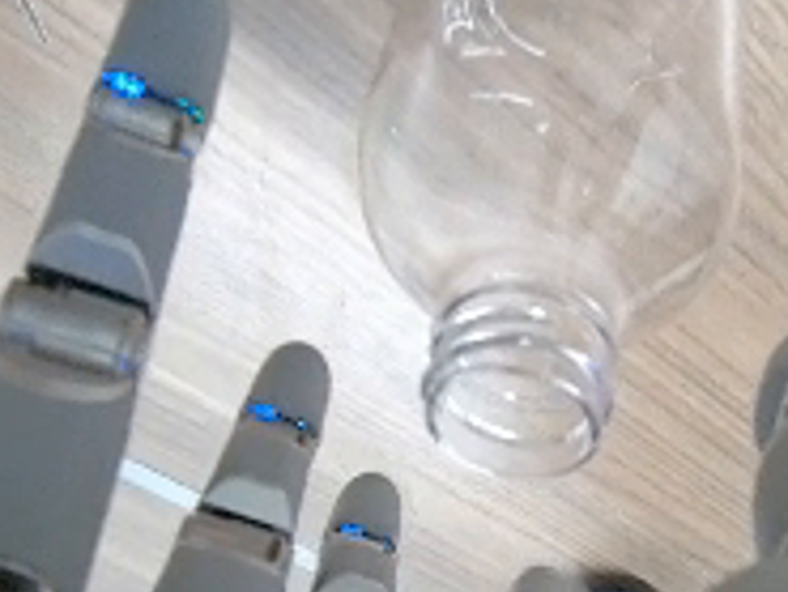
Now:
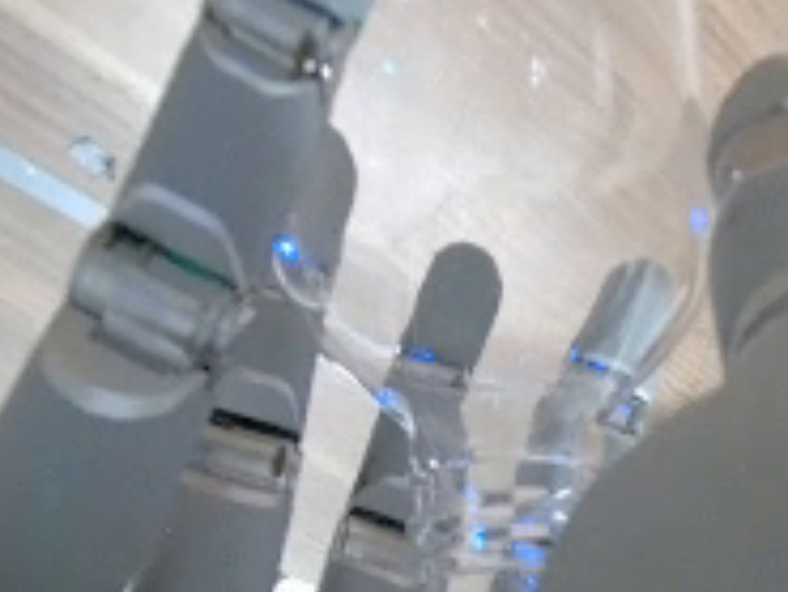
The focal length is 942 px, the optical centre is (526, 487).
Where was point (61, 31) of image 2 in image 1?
out of view
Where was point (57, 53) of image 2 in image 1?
out of view
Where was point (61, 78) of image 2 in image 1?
out of view
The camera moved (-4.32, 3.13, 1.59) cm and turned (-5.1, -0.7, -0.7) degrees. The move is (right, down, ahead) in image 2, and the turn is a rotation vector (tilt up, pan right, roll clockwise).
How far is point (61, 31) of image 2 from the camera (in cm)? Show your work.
Match in image 1: out of view, so can't triangulate
Depth by eye ≈ 30.7 cm
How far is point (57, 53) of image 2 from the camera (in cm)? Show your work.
Match in image 1: out of view, so can't triangulate
Depth by eye ≈ 31.5 cm
